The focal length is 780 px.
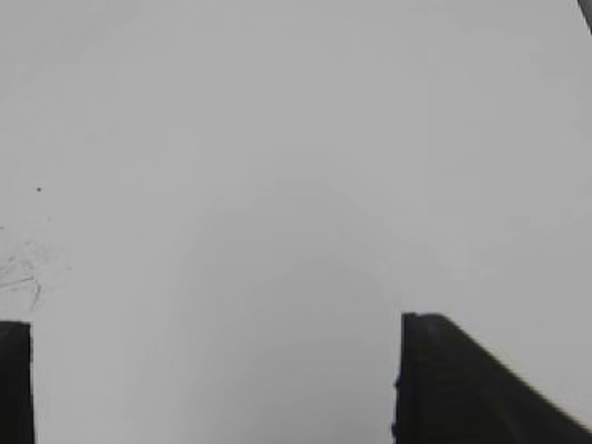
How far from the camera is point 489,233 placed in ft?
1.41

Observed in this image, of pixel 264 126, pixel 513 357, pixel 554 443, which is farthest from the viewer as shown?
pixel 264 126

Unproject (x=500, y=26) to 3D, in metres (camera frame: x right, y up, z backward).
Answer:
(0.134, 0.130, -0.532)

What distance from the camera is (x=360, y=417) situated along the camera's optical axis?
0.36 m

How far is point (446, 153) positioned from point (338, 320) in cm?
13.1

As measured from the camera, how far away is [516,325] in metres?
0.40

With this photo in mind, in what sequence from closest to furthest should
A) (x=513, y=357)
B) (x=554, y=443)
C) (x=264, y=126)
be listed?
(x=554, y=443)
(x=513, y=357)
(x=264, y=126)

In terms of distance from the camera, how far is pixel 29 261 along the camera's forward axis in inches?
15.53

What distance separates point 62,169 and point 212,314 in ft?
0.41

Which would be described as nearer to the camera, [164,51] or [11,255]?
[11,255]

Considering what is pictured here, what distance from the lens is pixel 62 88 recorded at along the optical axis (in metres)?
0.47

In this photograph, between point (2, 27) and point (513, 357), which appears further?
point (2, 27)

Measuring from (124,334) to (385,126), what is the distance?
0.20 m

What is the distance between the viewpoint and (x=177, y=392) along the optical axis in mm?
361

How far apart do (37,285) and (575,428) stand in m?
0.34

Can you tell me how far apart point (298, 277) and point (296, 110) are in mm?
118

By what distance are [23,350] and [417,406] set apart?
2.21 inches

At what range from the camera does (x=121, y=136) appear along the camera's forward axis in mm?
449

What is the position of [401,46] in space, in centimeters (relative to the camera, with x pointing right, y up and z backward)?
(6.8, 11.3, -51.3)

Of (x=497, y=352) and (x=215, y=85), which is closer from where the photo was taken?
(x=497, y=352)

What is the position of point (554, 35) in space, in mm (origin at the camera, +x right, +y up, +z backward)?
(168, 122, -530)

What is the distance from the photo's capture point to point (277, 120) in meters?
0.47

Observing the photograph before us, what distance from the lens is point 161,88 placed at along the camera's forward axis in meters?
0.47
